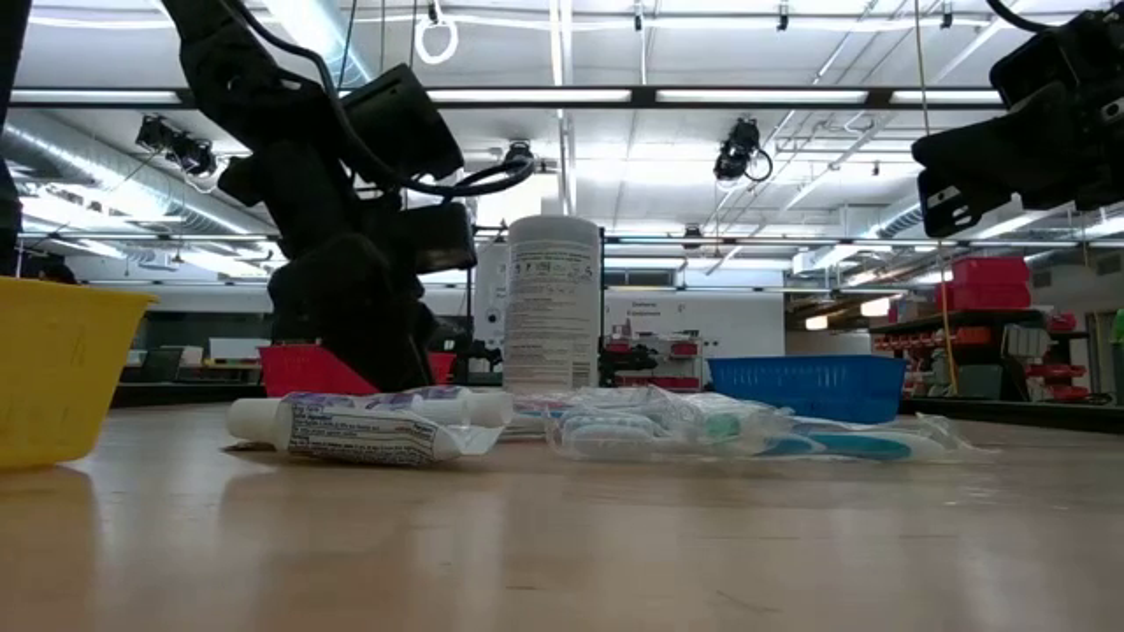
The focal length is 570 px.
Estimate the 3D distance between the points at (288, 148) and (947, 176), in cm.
42.0
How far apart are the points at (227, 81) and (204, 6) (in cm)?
7.2
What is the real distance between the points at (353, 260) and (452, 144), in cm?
14.1
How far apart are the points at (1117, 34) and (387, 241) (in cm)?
45.3
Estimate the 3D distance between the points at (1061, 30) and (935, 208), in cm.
13.3
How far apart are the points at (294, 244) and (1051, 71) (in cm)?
49.4
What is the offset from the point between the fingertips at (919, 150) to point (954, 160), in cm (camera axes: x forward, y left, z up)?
-0.9, -1.6, -0.9
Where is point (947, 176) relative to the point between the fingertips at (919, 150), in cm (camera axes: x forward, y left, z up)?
0.7, -2.2, -1.5
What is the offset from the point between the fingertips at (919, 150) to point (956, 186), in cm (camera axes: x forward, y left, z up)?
1.4, -3.3, -2.0
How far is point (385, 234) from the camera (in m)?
0.357
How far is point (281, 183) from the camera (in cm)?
36.0
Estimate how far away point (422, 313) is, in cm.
45.4
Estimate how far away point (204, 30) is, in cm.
37.5
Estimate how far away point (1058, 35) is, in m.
0.356
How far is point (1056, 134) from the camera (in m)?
0.335
